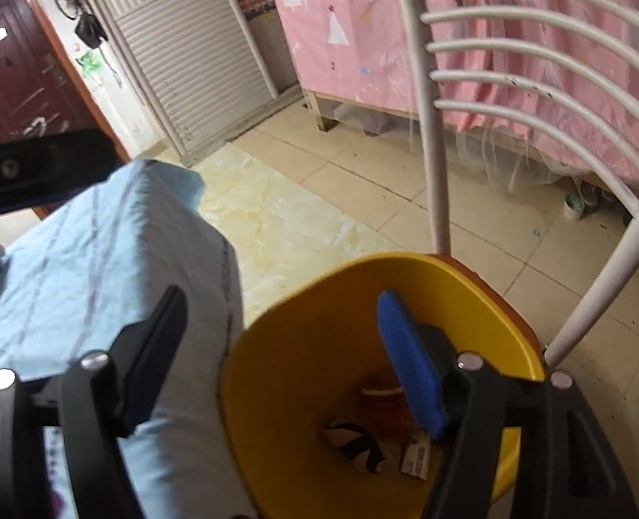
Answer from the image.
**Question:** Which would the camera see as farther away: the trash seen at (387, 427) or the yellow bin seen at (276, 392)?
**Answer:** trash

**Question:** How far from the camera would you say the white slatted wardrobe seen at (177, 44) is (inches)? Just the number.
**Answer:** 60.3

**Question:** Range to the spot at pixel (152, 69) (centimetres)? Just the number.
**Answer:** 153.1

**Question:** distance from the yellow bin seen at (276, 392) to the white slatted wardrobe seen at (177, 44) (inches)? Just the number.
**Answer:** 77.1

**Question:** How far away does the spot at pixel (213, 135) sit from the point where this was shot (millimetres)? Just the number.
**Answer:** 1983

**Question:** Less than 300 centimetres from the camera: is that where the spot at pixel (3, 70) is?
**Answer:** Yes

